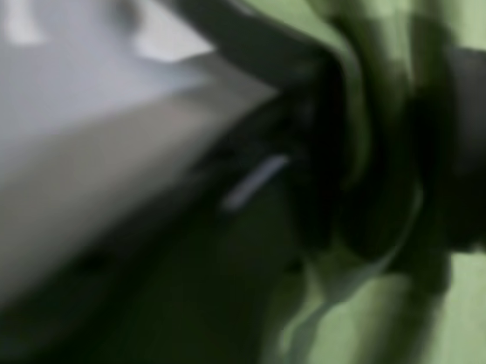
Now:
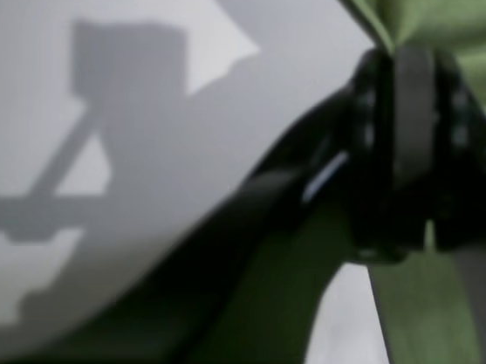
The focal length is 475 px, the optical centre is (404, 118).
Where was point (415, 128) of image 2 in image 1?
moved
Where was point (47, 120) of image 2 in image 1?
out of view
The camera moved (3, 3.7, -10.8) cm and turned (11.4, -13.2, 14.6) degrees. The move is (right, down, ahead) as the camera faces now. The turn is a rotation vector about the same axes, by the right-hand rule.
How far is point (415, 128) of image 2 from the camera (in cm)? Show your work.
Match in image 1: it moved, so can't triangulate
Depth ≈ 9.3 cm
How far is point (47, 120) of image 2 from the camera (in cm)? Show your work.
Match in image 1: out of view, so can't triangulate
Depth ≈ 20.6 cm
